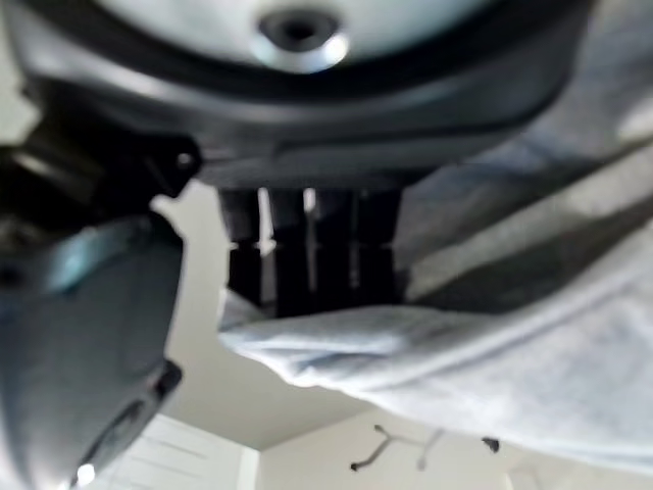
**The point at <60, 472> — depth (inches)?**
2.4 in.

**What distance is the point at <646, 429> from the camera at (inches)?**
2.9 in.

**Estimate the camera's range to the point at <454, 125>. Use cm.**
5.8 cm.

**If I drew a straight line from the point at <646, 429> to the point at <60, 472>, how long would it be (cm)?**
13.2 cm.

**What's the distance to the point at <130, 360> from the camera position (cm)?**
7.0 cm.

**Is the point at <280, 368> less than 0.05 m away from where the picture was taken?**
No.

